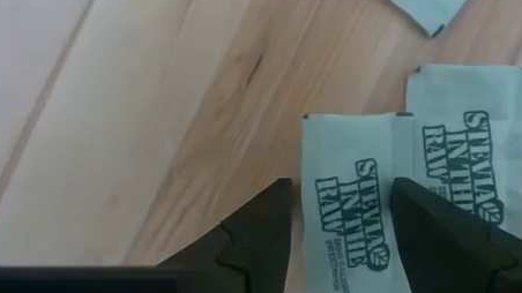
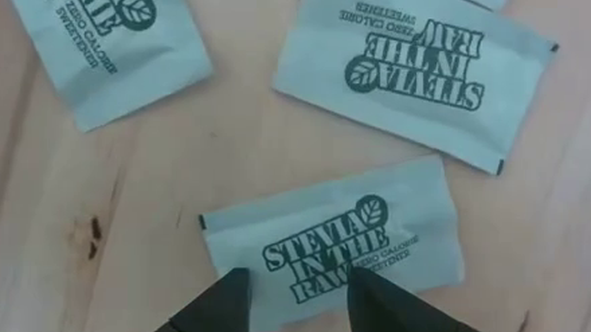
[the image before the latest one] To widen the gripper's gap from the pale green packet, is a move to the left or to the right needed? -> Left
